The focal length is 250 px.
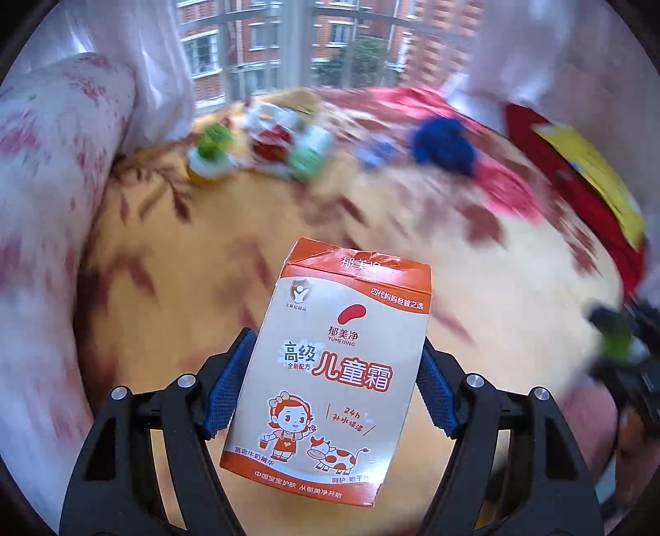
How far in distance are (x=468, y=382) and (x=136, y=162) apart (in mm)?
522

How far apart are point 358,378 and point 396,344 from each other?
0.021 meters

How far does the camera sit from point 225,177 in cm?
31.9

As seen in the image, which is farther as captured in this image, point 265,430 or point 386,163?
point 386,163

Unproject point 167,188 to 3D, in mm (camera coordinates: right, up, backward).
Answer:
(-238, 115, -300)

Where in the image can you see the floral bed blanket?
(173, 297)

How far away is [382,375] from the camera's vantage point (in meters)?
0.088

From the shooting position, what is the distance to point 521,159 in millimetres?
484

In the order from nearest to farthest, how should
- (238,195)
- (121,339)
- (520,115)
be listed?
1. (121,339)
2. (238,195)
3. (520,115)

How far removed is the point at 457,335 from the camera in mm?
220

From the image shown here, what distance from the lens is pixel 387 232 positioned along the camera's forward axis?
298mm

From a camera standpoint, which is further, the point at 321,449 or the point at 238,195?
the point at 238,195

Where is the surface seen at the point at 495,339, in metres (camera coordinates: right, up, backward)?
(0.169, -0.074, -0.214)

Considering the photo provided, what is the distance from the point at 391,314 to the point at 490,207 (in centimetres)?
37.2

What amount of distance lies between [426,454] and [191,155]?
0.416m

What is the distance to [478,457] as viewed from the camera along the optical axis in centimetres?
3.9

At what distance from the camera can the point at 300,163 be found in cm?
31.4

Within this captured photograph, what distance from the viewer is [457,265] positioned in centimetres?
28.5
